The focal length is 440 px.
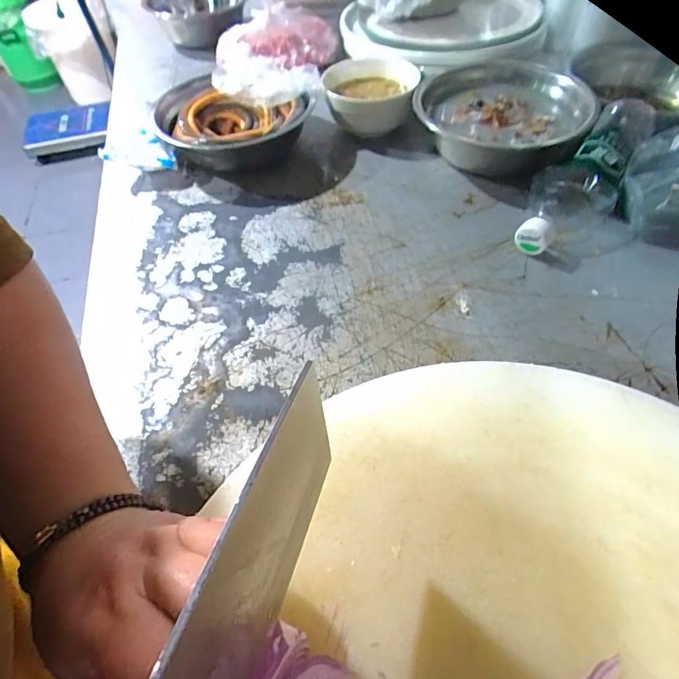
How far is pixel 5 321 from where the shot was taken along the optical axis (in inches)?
8.95

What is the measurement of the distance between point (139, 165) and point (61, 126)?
189.2 centimetres

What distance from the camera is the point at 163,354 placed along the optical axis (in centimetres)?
39.0

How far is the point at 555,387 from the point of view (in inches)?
11.89

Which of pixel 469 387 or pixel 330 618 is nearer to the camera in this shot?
pixel 330 618

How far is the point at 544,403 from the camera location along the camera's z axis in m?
0.295

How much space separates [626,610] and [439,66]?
0.644 metres

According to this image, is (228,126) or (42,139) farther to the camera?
(42,139)

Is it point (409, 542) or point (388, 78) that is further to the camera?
point (388, 78)

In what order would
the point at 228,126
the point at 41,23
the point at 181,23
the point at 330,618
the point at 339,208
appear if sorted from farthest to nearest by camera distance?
the point at 41,23 → the point at 181,23 → the point at 228,126 → the point at 339,208 → the point at 330,618

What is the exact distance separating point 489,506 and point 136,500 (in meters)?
0.199

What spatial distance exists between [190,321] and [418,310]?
21.5cm

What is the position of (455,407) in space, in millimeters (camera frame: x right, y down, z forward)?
(78, 46, 295)

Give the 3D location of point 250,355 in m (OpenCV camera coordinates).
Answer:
(-0.079, 0.015, 0.386)

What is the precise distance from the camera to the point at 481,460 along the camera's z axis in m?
0.274

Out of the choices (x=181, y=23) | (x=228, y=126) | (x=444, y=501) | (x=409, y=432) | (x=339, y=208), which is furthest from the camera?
(x=181, y=23)

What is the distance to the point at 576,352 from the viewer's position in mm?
366

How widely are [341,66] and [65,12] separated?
185.4 centimetres

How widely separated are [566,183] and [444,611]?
0.435 meters

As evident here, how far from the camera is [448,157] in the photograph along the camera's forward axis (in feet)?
1.794

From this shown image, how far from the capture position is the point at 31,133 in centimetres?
200.0

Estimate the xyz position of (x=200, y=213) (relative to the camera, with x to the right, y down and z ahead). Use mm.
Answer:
(-162, -148, 510)

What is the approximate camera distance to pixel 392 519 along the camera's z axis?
0.255 metres
